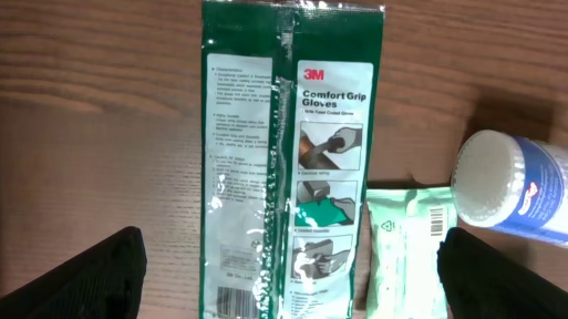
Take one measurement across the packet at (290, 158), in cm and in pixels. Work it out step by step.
Physical size ≈ 13.4 cm
Edges: (202, 157), (367, 160)
Size in pixels = √((367 - 202)² + (160 - 157)²) = 165 px
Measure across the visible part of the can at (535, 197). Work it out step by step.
Physical size ≈ 7.0 cm
Edges: (526, 237), (548, 144)
Size in pixels = √((548 - 526)² + (237 - 144)²) = 96 px
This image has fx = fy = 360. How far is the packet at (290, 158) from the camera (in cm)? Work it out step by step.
Distance = focal length · physical size / size in pixels = 360 · 13.4 / 165 = 29.2 cm
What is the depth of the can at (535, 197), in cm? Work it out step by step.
Distance = focal length · physical size / size in pixels = 360 · 7.0 / 96 = 26.2 cm
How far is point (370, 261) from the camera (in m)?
0.33
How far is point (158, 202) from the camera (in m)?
0.30
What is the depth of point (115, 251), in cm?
8.0
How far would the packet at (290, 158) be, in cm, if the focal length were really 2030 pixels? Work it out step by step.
Distance = focal length · physical size / size in pixels = 2030 · 13.4 / 165 = 164.9 cm
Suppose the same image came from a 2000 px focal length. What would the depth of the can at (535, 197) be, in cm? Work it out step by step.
Distance = focal length · physical size / size in pixels = 2000 · 7.0 / 96 = 145.8 cm
